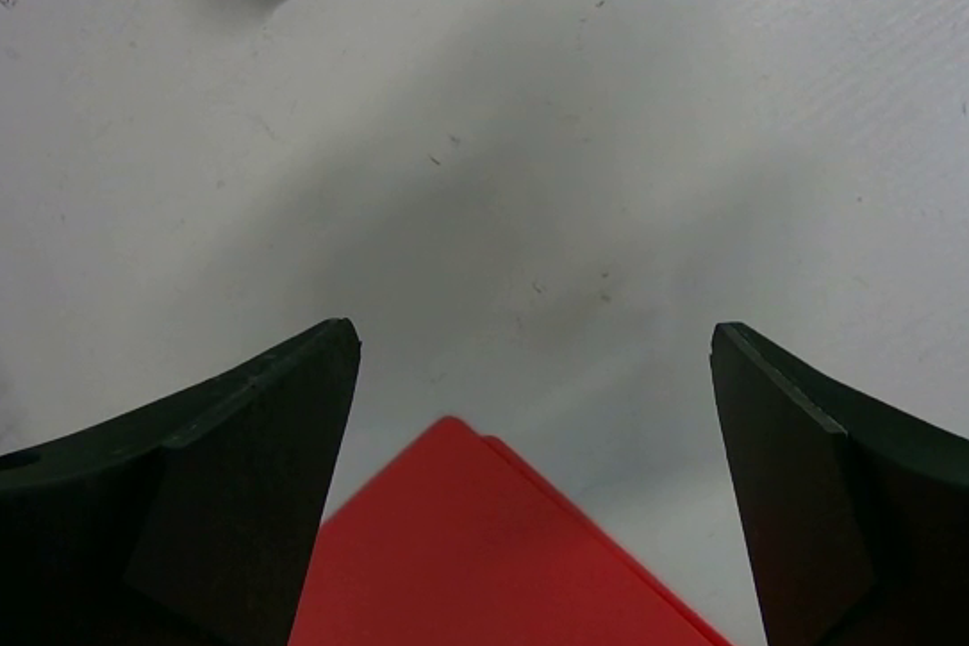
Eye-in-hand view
<question>How far is the red folder near column 457, row 568 from the end effector fingertips? Give it in centimetres. Just the number.</question>
<answer>12</answer>
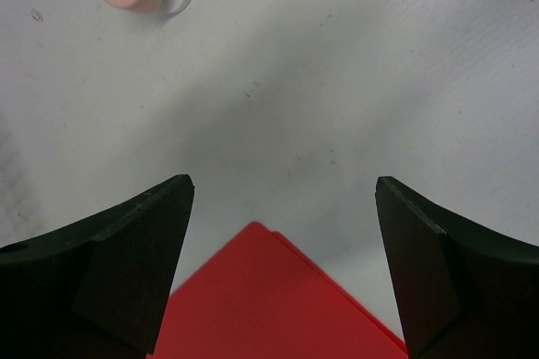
<question>How far is the red folder near column 259, row 303 from the end effector fingertips? Give it in centimetres. Just the number.</question>
<answer>13</answer>
